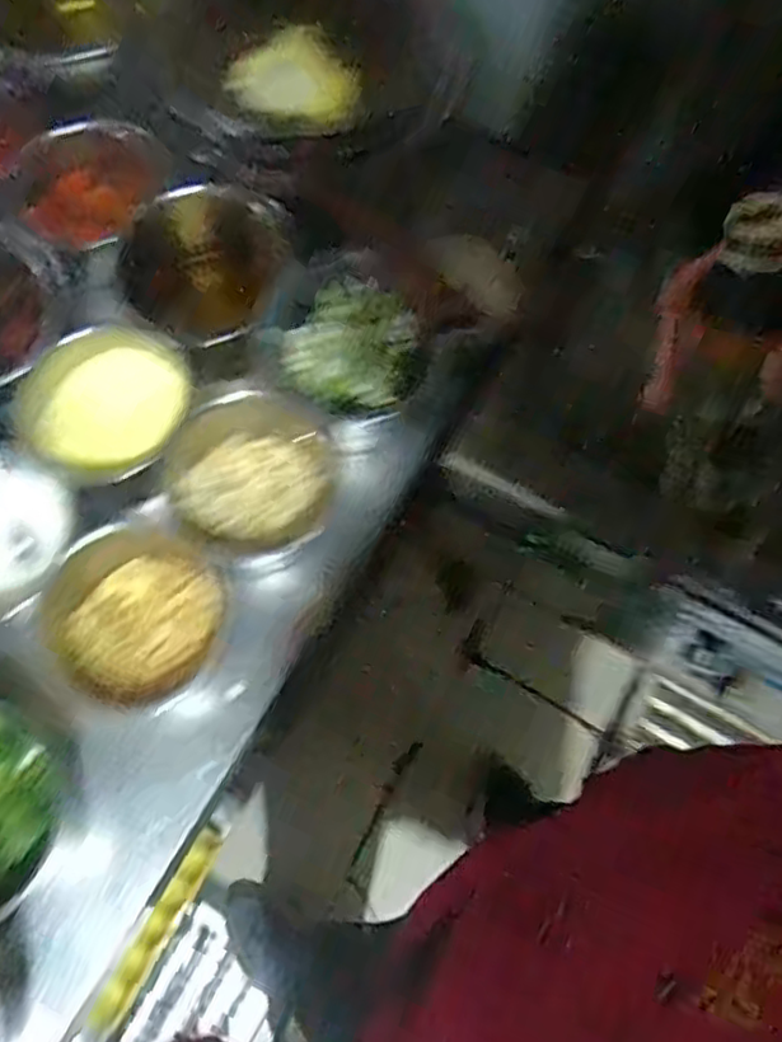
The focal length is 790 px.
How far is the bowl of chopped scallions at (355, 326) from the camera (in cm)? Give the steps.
Edge pixels: (289, 298), (421, 382)
True size ≈ 14.5 cm
Apparent size = √((421 - 289)² + (382 - 298)²) = 156 px
Depth = focal length · true size / apparent size = 790 · 14.5 / 156 = 73.4 cm
